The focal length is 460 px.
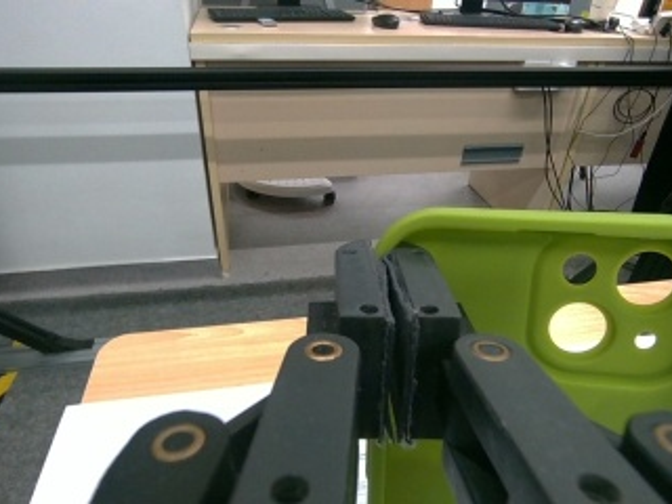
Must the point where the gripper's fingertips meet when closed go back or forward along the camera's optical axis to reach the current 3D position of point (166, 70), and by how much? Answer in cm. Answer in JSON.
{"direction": "forward", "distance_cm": 77.5}

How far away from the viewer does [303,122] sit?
1343 mm

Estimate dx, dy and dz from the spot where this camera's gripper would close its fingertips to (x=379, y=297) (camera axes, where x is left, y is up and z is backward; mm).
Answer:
(1, -1, 26)

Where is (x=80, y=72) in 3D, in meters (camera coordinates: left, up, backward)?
(0.484, 0.341, -0.854)

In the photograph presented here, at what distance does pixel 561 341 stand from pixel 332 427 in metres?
0.452

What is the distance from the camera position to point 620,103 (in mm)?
1490

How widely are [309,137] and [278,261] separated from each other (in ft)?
1.568

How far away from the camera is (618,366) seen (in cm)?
12.7

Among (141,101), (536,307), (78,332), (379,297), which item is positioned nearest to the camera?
(379,297)

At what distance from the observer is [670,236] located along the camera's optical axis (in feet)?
0.316

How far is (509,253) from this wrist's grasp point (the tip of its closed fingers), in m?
0.036

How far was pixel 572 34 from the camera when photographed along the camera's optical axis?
1.380 m

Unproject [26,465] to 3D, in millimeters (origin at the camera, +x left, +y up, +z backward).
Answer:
(685, -471, -994)

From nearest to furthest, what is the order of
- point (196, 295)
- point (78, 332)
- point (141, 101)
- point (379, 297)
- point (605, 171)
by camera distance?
point (379, 297) → point (141, 101) → point (78, 332) → point (196, 295) → point (605, 171)

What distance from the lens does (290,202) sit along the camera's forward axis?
1998 millimetres

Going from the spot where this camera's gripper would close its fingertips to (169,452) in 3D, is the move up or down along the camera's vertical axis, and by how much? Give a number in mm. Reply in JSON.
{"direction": "down", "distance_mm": 17}

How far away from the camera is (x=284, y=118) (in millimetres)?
1323

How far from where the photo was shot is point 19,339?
1172 millimetres

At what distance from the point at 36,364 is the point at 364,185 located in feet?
4.793

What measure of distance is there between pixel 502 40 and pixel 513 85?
353 mm

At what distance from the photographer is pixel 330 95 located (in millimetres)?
1310

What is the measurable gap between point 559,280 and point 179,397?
31.2 cm

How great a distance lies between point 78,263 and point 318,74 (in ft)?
3.250

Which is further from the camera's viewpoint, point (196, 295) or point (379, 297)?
point (196, 295)

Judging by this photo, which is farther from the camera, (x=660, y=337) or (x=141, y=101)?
(x=141, y=101)

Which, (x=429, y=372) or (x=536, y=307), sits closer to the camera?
(x=429, y=372)

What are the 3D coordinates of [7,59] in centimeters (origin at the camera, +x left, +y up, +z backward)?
(78.7, 46.0, -107.4)
